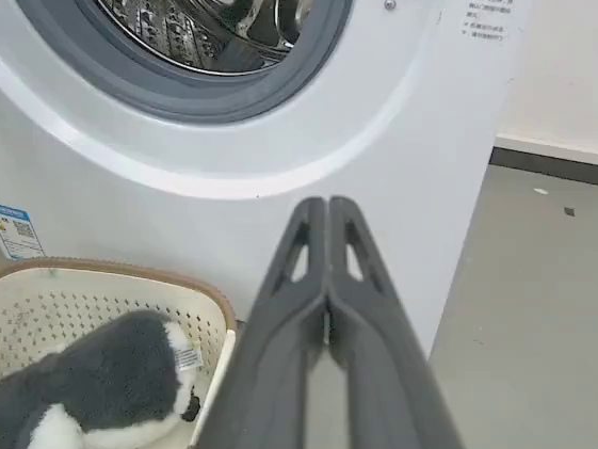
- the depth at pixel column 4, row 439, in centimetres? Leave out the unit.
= 51.5
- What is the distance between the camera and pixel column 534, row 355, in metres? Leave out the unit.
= 0.706
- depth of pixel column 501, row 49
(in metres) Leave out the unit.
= 0.368
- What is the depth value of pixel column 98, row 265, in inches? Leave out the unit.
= 23.6
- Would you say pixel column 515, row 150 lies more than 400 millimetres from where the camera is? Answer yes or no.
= Yes.
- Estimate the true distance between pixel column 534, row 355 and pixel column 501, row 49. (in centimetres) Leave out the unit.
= 48.7
